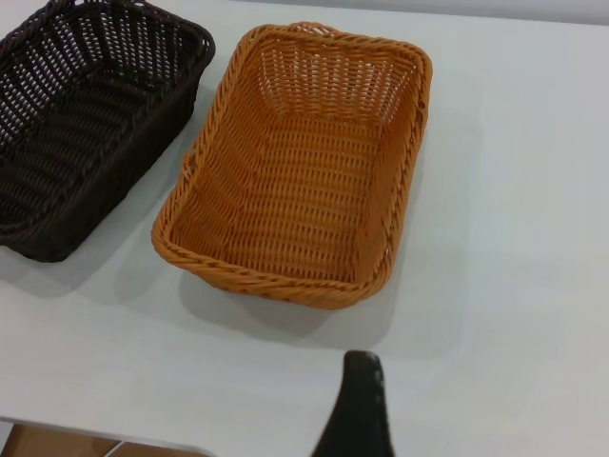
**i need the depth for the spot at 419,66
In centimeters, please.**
Roughly 57 centimeters

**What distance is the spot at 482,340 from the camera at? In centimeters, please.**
Roughly 50 centimeters

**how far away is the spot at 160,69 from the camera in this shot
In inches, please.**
Roughly 26 inches

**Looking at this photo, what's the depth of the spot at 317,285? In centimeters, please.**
Roughly 42 centimeters

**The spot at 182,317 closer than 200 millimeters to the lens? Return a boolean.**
False

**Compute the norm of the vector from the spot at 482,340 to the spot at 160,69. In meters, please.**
Roughly 0.44 meters

